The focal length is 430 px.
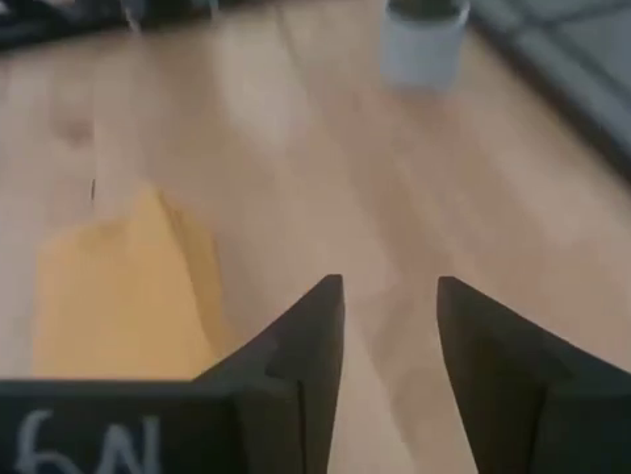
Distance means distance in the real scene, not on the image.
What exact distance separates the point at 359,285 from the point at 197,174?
20.3 cm

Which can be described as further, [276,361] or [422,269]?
[422,269]

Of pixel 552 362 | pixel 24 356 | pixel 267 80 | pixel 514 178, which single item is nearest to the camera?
pixel 552 362

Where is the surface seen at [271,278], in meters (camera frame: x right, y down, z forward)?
(-0.036, 0.035, 0.360)

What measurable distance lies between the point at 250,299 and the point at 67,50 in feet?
1.494

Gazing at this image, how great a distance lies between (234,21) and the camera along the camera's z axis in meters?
0.600

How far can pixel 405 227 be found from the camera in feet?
1.250

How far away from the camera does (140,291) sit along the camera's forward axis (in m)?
0.341

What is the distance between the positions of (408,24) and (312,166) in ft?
0.601

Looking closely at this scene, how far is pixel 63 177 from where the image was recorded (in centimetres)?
44.4

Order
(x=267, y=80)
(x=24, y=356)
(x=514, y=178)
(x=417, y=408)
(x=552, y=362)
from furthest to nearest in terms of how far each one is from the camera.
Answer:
(x=267, y=80)
(x=514, y=178)
(x=24, y=356)
(x=417, y=408)
(x=552, y=362)

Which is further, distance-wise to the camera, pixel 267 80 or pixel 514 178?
pixel 267 80

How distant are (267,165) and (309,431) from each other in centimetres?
38.0

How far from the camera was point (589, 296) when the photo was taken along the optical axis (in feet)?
1.075

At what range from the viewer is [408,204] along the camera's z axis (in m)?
0.396

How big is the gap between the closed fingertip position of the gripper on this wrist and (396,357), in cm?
22.1

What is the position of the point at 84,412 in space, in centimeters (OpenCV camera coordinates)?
(-1.9, 1.4, 3.6)

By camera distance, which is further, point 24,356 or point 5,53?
point 5,53

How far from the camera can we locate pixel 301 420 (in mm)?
69

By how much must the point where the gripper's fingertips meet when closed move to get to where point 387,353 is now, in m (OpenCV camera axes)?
(0.034, 0.068, 0.208)

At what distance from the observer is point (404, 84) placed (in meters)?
0.490

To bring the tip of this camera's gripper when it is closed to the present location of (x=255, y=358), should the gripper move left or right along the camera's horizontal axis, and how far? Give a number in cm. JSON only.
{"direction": "left", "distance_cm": 3.0}

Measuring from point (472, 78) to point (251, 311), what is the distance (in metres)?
0.383

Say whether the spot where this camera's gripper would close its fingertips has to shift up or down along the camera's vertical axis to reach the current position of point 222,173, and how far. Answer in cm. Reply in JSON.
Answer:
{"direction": "up", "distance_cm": 8.3}

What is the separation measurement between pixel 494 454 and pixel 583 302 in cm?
31.7

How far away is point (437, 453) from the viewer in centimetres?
27.3

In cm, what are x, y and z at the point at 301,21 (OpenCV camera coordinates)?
(-1.8, -29.8, 59.0)
